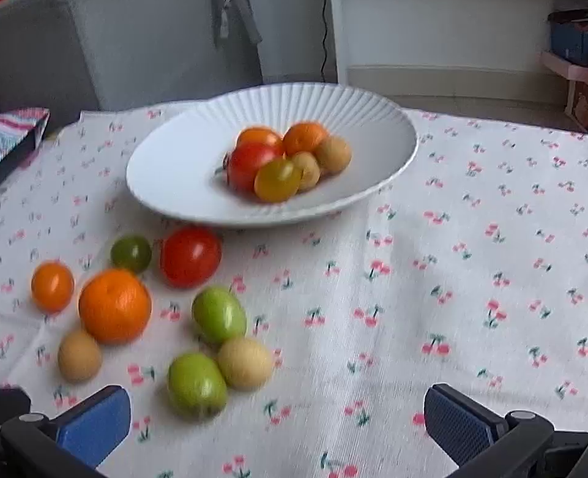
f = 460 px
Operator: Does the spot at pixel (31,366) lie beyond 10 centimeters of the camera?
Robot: Yes.
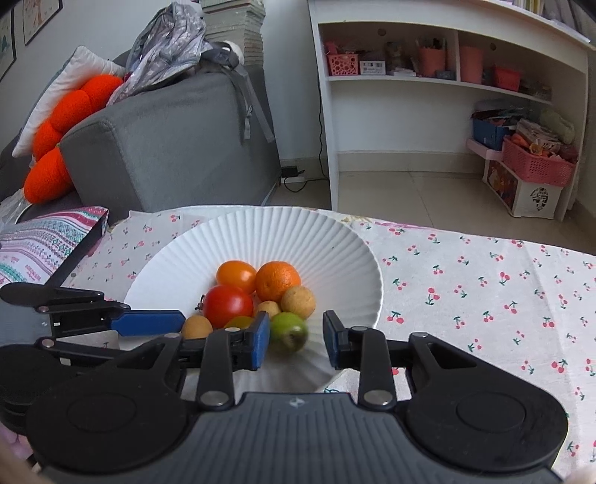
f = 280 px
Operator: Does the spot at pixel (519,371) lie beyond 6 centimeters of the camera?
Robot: Yes.
